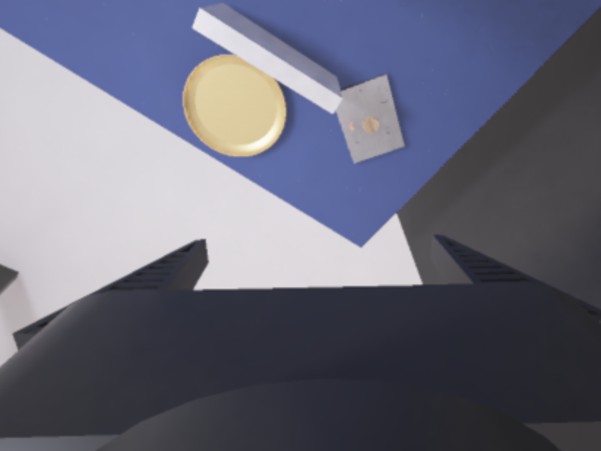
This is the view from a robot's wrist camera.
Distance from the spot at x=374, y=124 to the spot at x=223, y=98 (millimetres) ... 231
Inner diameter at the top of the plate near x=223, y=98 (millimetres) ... 148
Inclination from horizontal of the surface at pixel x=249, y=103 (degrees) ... 0
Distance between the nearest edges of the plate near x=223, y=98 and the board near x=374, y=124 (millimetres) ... 68
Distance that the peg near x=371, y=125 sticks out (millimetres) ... 8
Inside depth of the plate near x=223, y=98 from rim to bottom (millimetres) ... 12
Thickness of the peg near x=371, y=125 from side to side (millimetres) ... 24
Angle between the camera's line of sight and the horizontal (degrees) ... 56
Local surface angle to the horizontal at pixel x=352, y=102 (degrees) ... 0
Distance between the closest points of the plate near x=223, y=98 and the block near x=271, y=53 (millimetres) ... 19
